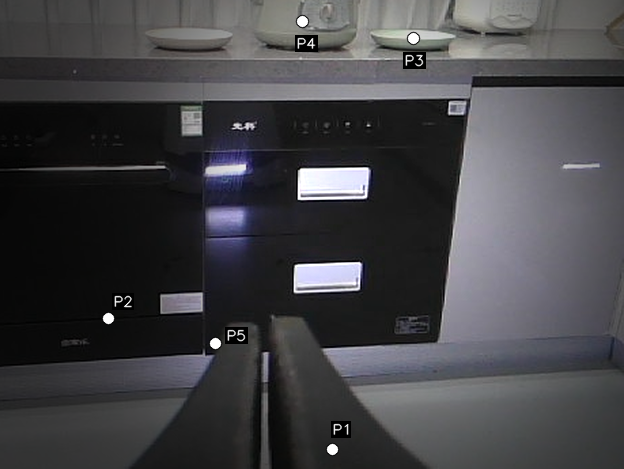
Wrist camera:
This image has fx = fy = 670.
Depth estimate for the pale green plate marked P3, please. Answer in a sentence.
It's 1.5 meters away.

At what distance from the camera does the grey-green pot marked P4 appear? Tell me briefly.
1.4 meters or so.

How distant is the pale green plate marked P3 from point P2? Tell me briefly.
About 0.9 meters, straight-line.

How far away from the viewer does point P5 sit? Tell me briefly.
About 1.6 meters.

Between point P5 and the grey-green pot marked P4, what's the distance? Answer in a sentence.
I'd say 0.8 meters.

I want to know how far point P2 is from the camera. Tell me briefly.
1.5 meters, roughly.

